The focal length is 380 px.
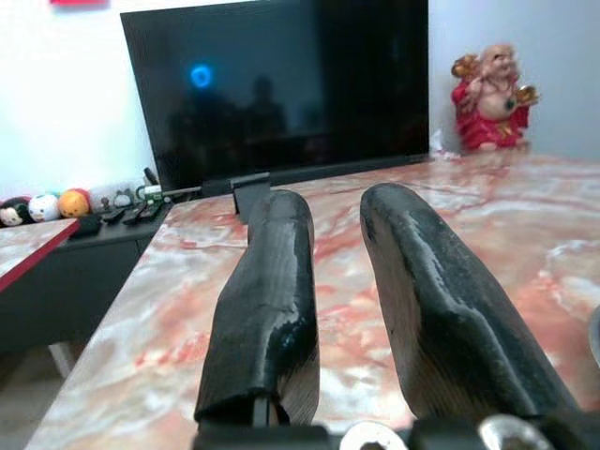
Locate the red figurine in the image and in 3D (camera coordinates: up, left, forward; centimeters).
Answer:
(487,98), at (47.3, -71.8, 143.3)

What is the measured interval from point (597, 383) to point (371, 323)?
0.167m

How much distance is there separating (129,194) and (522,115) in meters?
1.586

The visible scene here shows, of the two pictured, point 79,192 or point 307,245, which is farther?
point 79,192

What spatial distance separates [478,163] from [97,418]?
868 millimetres

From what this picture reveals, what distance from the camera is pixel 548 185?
66.4cm

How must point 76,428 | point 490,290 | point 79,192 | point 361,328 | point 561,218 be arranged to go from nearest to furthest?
point 490,290, point 76,428, point 361,328, point 561,218, point 79,192

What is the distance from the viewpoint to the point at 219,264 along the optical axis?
530mm

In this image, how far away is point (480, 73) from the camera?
1418 mm

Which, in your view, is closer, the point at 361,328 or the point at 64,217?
the point at 361,328

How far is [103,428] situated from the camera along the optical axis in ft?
0.911

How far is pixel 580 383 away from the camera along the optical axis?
258 millimetres

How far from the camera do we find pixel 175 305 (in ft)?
1.431

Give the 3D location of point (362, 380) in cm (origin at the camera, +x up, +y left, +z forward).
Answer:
(-11.9, -4.8, 28.8)

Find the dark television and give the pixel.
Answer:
(280,88)

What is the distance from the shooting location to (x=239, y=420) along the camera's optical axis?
2.50 inches

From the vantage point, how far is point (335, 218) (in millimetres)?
646

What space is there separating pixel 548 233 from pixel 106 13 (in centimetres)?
146.2

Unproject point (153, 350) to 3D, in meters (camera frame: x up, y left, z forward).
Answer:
(-0.121, 0.139, 0.361)
